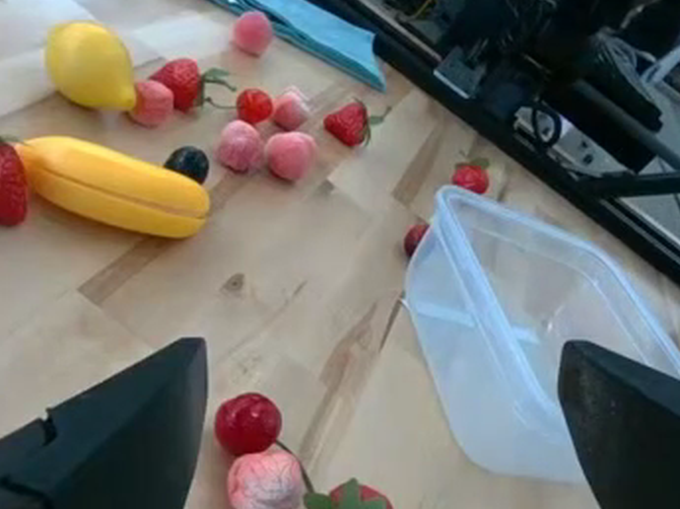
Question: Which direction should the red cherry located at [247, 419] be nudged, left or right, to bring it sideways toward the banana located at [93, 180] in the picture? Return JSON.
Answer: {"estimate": "left"}

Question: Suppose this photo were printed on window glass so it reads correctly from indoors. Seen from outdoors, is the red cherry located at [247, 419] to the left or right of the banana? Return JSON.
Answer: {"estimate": "left"}

